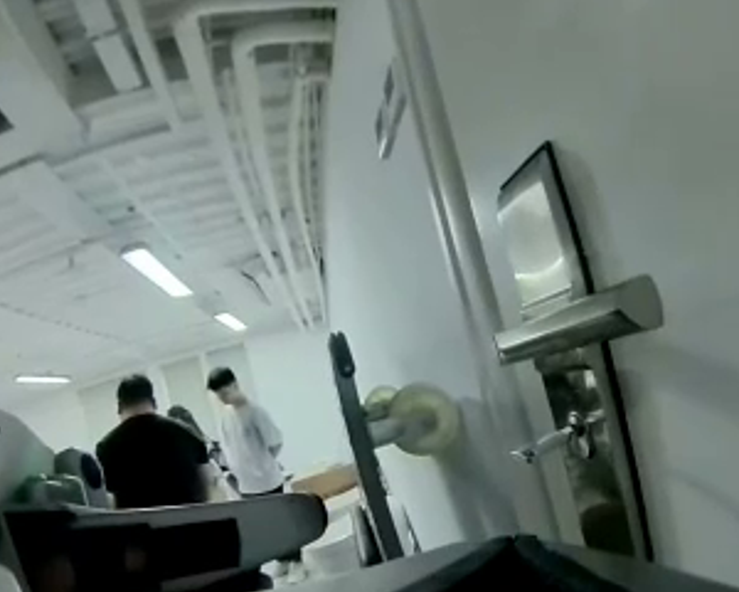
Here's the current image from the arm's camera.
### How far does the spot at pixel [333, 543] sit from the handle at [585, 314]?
229.9 cm

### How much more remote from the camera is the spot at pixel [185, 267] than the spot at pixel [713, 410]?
336.3 cm

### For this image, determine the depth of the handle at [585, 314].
12.6 cm

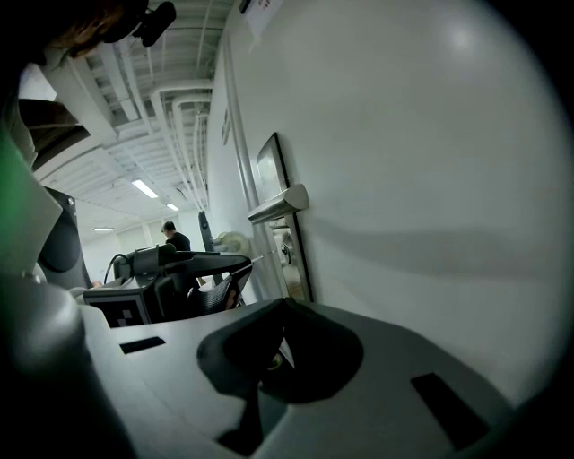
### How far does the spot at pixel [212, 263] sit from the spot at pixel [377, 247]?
18.1 cm

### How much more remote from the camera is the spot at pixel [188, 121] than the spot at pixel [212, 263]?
89.9 cm

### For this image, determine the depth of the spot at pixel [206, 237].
46.3 cm

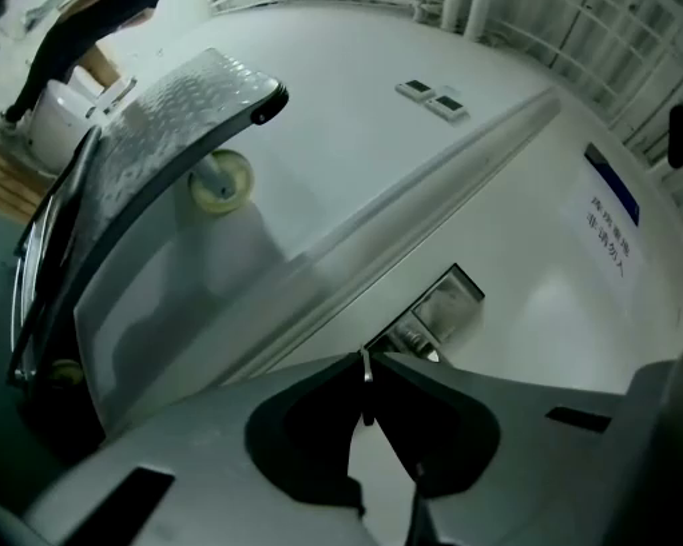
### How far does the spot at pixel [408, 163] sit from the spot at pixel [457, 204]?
13.2 cm

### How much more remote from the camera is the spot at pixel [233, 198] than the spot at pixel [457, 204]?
5.0 cm

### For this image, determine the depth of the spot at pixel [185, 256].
38.1 cm

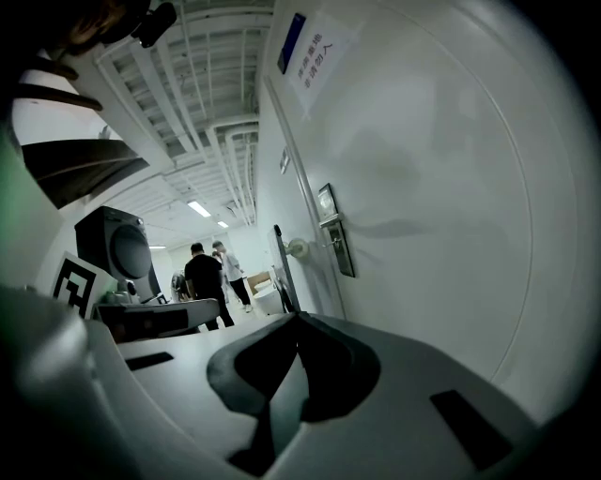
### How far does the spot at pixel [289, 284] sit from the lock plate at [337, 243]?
42.2 cm

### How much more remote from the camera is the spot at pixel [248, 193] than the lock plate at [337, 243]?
243.1 cm

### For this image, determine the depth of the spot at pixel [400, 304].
29.2 cm

